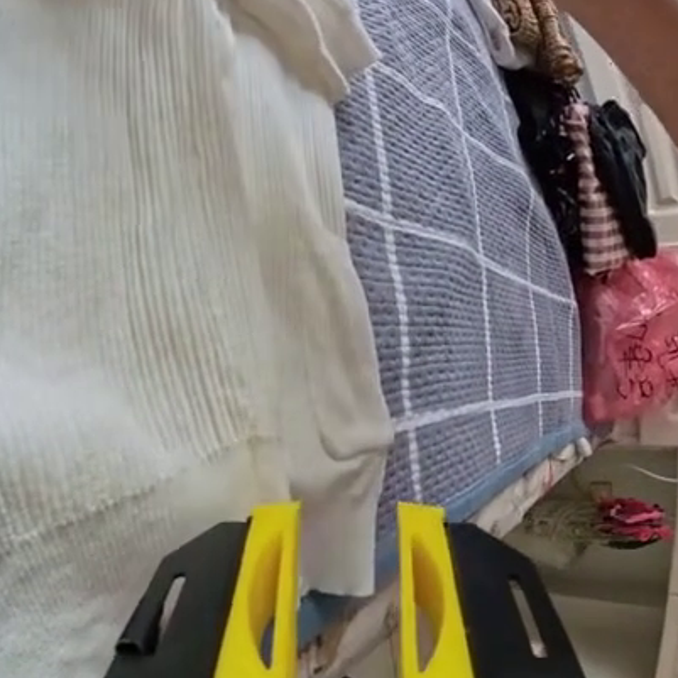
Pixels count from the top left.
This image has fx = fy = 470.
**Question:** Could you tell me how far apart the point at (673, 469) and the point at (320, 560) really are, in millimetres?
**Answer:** They're about 1138 millimetres apart.

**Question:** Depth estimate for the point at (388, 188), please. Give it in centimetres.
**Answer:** That's 36.0 centimetres.

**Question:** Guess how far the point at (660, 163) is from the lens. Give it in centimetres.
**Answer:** Approximately 93.7 centimetres.

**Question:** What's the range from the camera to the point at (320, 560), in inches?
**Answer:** I'd estimate 8.3 inches.

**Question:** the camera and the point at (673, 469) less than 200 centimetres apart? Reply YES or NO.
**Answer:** YES

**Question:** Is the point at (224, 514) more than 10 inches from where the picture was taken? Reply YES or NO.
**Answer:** NO

